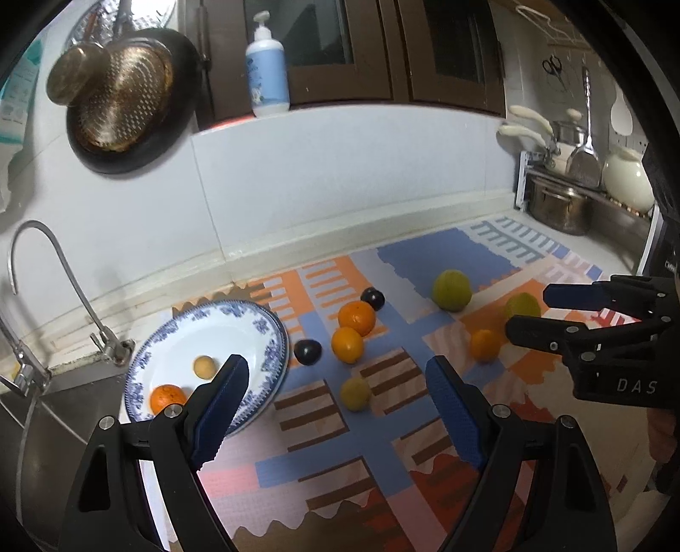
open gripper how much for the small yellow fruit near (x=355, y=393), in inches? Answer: 1.1 inches.
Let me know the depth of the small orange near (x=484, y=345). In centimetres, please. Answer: 21.9 centimetres.
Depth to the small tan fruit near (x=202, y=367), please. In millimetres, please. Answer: 238 millimetres.
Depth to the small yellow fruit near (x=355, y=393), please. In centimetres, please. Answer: 20.2 centimetres.
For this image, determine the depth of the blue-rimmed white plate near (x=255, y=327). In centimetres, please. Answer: 30.2 centimetres.
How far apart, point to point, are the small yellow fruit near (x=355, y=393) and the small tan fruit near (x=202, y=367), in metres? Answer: 0.159 metres.
